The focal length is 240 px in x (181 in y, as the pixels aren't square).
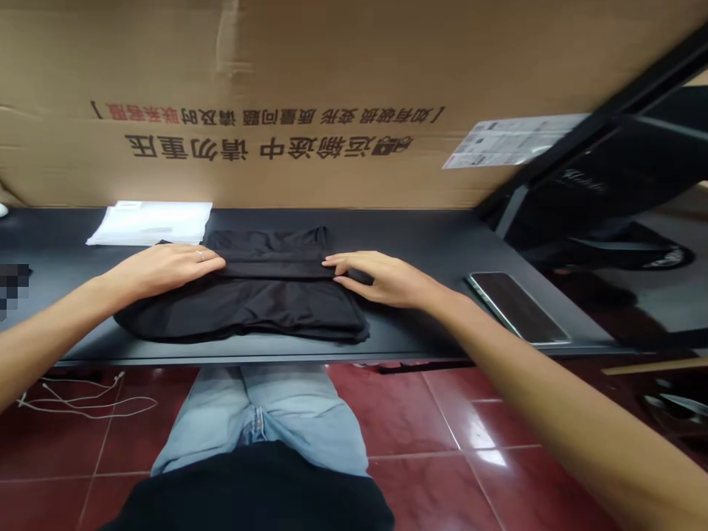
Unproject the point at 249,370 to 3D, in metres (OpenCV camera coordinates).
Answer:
(-0.176, 0.249, 0.390)

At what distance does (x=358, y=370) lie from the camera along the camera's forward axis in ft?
3.630

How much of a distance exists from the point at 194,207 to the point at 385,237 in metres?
0.470

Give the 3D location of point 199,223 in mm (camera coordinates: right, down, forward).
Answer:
(-273, -105, 371)

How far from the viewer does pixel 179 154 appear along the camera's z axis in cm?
29.6

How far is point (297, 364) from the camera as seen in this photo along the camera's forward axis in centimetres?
38.6

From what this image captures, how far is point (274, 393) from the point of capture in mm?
360

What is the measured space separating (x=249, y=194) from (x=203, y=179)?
102mm

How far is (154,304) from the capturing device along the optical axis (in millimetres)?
247

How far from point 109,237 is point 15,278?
0.173m

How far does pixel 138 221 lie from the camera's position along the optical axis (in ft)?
1.055

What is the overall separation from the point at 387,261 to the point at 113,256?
430 mm

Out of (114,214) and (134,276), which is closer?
(134,276)

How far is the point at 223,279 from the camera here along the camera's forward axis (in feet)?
1.022

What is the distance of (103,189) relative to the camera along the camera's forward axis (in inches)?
12.71

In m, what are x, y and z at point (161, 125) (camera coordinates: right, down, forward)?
(-0.255, -0.265, 0.253)

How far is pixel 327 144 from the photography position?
15.62 inches

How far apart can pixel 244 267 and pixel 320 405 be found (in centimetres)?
29.9

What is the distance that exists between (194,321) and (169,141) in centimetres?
35.6

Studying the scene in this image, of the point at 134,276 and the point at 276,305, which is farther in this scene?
the point at 276,305
